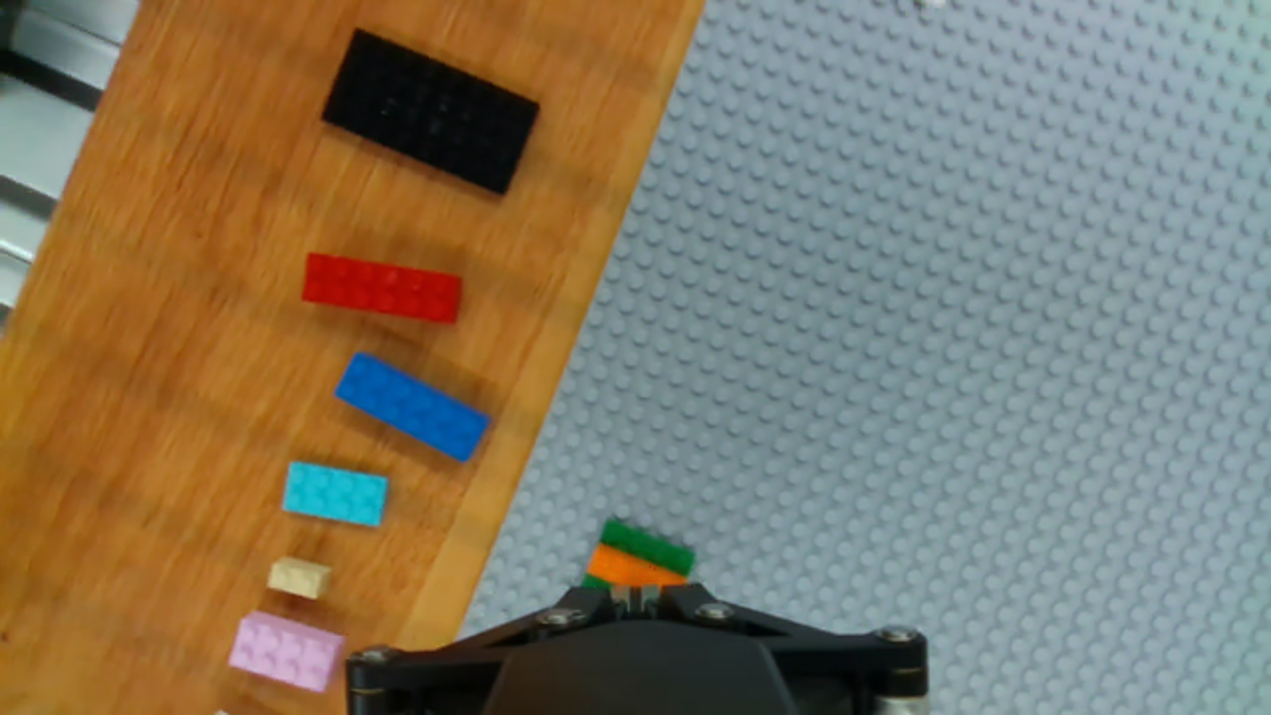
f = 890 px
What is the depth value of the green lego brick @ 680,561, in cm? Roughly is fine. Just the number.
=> 29
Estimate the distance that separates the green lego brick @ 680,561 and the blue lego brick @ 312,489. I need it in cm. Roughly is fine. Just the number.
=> 12
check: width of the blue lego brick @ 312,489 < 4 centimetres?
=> Yep.
